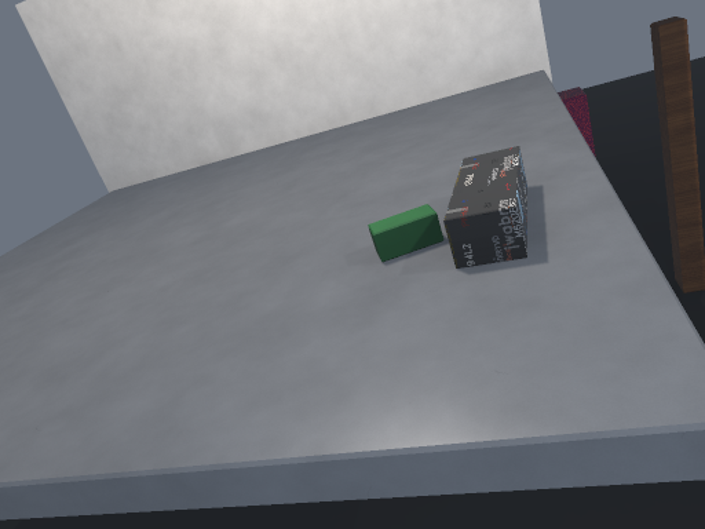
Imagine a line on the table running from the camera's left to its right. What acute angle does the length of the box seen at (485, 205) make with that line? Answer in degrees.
74
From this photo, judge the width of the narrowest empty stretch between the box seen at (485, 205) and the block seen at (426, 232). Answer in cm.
1.5
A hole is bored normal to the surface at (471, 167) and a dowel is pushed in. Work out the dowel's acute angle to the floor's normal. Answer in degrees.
0
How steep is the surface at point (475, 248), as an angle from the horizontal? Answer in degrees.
90
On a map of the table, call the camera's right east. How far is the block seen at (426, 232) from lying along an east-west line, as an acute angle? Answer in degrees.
8
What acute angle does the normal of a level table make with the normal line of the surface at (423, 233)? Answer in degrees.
90
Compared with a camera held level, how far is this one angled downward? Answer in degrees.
22
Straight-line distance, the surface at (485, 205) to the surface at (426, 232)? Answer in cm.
7.0
